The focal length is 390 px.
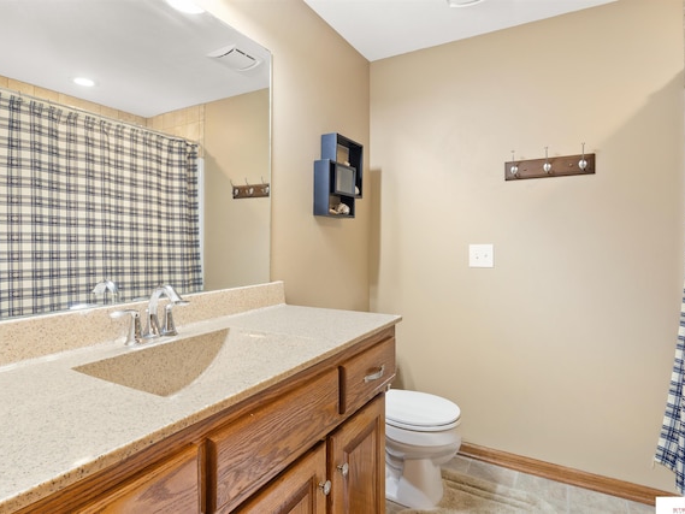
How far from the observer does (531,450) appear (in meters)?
2.01

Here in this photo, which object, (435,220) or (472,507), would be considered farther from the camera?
(435,220)

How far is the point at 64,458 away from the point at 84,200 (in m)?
0.76

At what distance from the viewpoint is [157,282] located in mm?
1198

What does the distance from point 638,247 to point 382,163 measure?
4.51 feet

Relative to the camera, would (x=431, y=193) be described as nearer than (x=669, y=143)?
No

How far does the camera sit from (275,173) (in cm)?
165

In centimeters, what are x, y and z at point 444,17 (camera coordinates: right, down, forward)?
(51, -120, 194)

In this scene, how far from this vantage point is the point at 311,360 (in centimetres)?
88

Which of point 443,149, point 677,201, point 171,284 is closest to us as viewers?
point 171,284

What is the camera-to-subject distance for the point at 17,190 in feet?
2.91

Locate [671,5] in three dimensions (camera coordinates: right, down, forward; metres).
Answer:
(1.45, -1.11, 1.72)

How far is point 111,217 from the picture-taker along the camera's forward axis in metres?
1.09

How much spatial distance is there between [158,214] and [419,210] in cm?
149

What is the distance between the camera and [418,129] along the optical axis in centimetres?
228

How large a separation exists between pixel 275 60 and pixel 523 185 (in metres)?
1.36

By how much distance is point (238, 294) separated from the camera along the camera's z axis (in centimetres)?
143

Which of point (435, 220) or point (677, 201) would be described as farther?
point (435, 220)

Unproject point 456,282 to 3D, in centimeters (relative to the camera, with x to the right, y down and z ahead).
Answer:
(64, 14, 218)

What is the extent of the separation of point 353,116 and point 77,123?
1525 mm

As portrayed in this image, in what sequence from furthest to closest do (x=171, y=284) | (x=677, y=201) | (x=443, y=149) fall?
(x=443, y=149) → (x=677, y=201) → (x=171, y=284)

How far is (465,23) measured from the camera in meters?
2.00

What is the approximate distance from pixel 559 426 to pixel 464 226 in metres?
1.12
